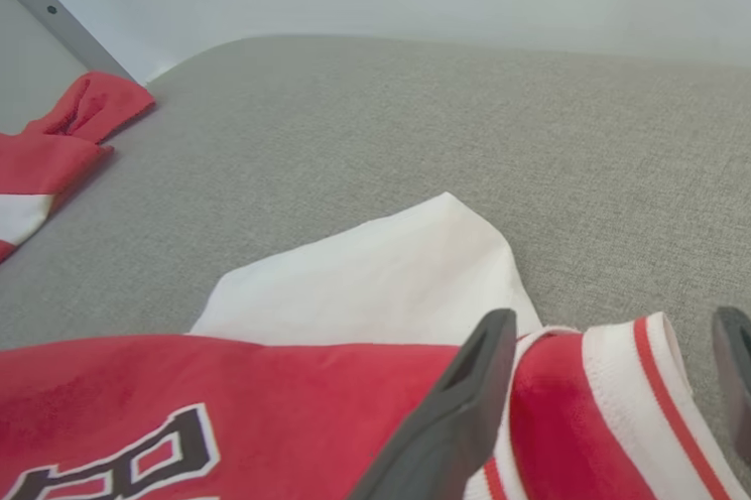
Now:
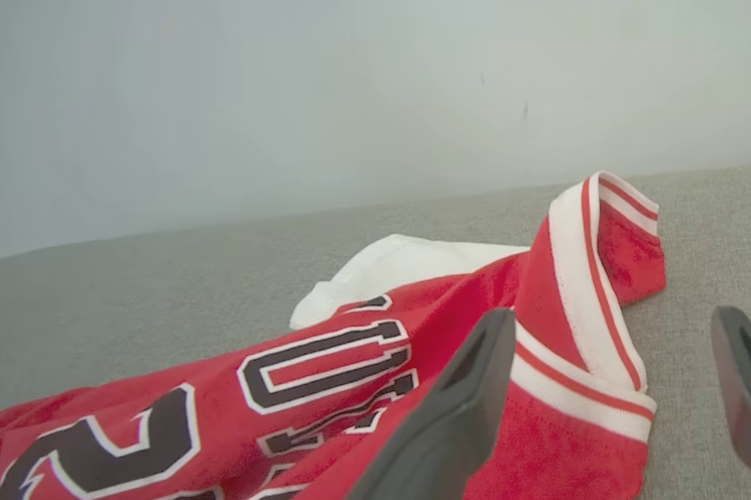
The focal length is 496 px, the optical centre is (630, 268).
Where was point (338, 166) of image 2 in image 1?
[607, 14]
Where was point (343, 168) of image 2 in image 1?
[612, 18]
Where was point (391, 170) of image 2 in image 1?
[666, 33]
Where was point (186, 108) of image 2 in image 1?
out of view
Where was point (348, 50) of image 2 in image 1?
out of view
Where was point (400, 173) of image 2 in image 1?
[675, 39]
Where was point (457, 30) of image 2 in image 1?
out of view
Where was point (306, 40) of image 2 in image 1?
out of view
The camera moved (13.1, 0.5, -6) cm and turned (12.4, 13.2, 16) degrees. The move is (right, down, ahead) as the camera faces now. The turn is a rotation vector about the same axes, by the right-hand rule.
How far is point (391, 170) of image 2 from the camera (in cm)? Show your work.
Same point in image 1: (666, 33)
Lens distortion: small
Without the rotation = (666, 33) rotated by (-12.4, -13.2, -16) degrees = (505, 164)
Disparity in x = 505 - 391 = 114 px
Pixels from centre = 505 - 630 = -125 px
Depth = (focal length · move right - pixels from centre · move ahead) / disparity = (496 · 13.1 - (-125) · (-6)) / 114 = (6497.6 - 750) / 114 = 5747.6 / 114 = 50.4 cm
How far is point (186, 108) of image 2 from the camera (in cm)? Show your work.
Same point in image 1: out of view, so can't triangulate
Depth by eye ≈ 45.3 cm
